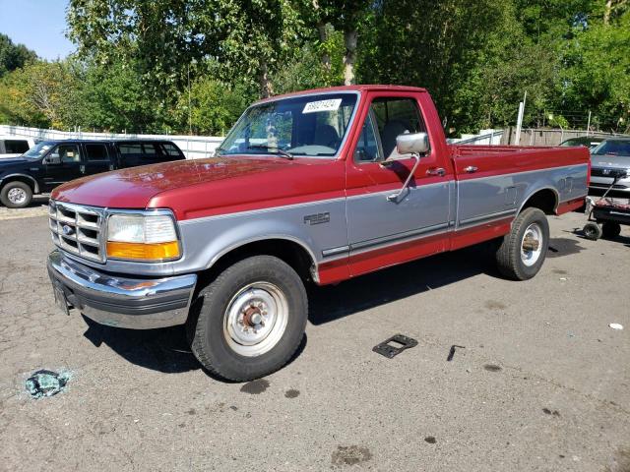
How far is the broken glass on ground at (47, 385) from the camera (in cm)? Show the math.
Endpoints: (24, 384), (70, 378)
Physical span: about 33.6 cm
Apparent span = sqrt((70 - 24)^2 + (384 - 378)^2) = 46 px
Focal length: about 490 px
Distance = focal length * physical span / apparent span = 490 * 33.6 / 46 = 357.9 cm
